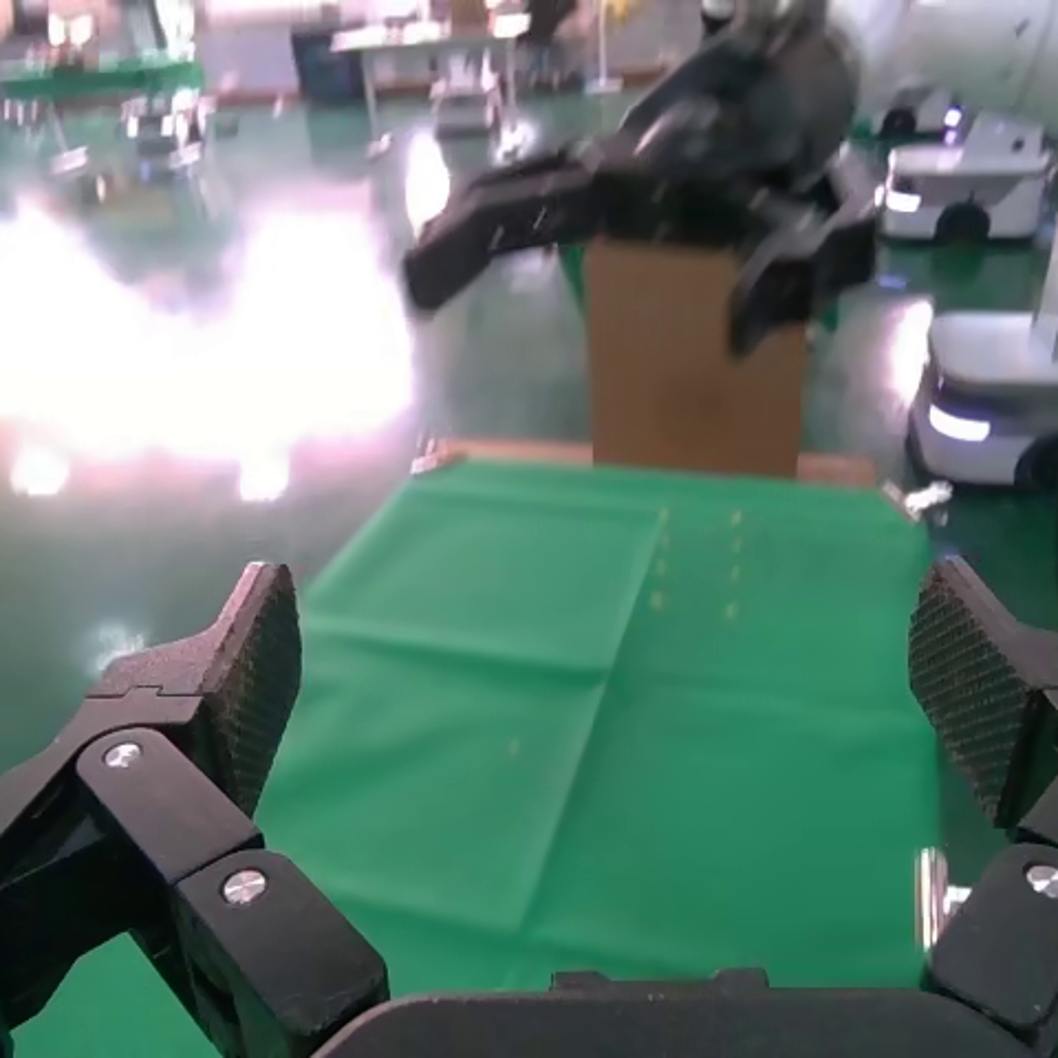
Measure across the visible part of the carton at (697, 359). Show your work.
Physical size ≈ 39.3 cm
Endpoints: (589, 351), (806, 367)
Size in the image = sqrt((806 - 589)^2 + (367 - 351)^2) = 218 px
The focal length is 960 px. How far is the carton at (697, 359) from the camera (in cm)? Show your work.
Depth = focal length * physical size / size in the image = 960 * 39.3 / 218 = 173.1 cm
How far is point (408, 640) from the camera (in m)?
0.89
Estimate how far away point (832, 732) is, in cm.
78.7
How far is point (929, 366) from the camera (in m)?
2.35
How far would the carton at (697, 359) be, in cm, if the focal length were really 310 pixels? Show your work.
Depth = focal length * physical size / size in the image = 310 * 39.3 / 218 = 55.9 cm
